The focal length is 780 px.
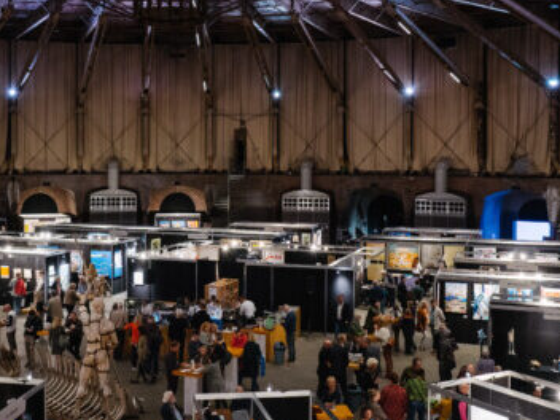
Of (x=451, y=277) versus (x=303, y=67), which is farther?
(x=303, y=67)

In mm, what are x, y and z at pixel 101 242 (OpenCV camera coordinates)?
(-5786, 1063, 24828)

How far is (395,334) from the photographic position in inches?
776

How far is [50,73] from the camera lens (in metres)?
38.5

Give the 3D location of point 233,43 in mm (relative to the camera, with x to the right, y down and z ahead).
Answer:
(-2466, -8662, 40573)

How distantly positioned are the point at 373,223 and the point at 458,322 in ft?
84.5

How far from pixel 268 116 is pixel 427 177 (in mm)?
8472

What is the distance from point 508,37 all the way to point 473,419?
27694 mm

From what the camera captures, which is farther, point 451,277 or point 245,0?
point 245,0

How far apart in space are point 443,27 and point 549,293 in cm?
2025

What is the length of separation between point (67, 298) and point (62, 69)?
72.6 ft

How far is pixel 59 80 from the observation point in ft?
127

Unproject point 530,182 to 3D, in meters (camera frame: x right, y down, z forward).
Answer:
(10.65, -1.22, 35.42)

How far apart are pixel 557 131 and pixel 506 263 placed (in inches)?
556

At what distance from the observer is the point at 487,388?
1127cm

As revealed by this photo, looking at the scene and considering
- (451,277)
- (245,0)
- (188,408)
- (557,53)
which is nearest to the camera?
(188,408)

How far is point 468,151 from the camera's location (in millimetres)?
37367

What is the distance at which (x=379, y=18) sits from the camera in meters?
35.6

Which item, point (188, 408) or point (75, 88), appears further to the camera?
point (75, 88)

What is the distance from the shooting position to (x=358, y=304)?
80.8 feet

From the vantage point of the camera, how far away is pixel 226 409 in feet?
36.6

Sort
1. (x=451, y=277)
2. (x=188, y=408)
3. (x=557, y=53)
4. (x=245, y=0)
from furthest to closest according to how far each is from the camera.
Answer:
(x=557, y=53)
(x=245, y=0)
(x=451, y=277)
(x=188, y=408)

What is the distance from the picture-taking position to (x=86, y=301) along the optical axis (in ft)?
58.8
